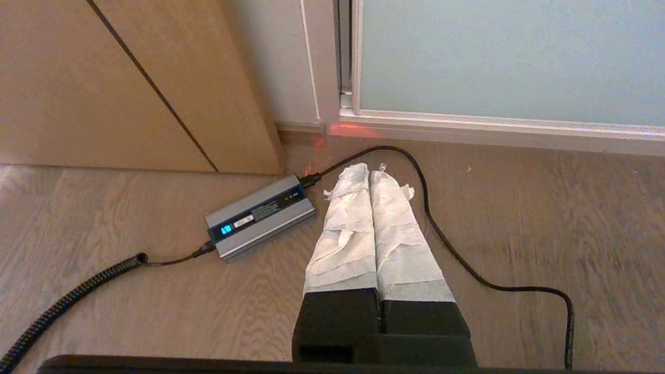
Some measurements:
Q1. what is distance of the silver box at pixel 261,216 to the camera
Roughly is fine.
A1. 29 inches

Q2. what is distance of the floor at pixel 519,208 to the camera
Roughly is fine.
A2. 31 inches

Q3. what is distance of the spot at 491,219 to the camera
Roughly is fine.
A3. 30 inches

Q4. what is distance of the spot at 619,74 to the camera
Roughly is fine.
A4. 25 inches

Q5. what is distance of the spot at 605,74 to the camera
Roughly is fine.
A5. 25 inches

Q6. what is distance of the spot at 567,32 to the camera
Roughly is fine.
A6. 22 inches

